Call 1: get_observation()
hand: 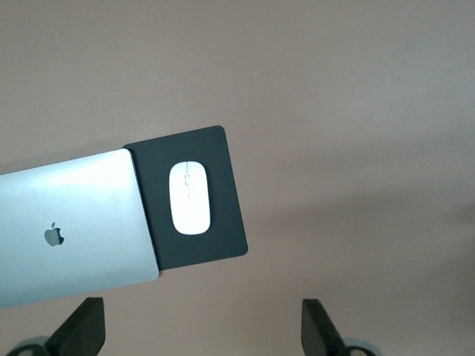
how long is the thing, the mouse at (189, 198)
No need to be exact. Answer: It's 113 millimetres long.
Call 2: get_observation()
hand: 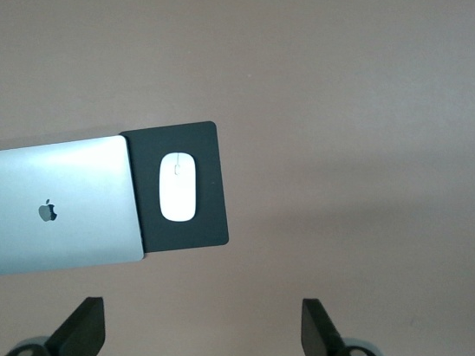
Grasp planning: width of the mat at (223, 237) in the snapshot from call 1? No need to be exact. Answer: I'd put it at 147 millimetres.
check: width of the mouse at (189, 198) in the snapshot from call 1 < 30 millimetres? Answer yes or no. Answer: no
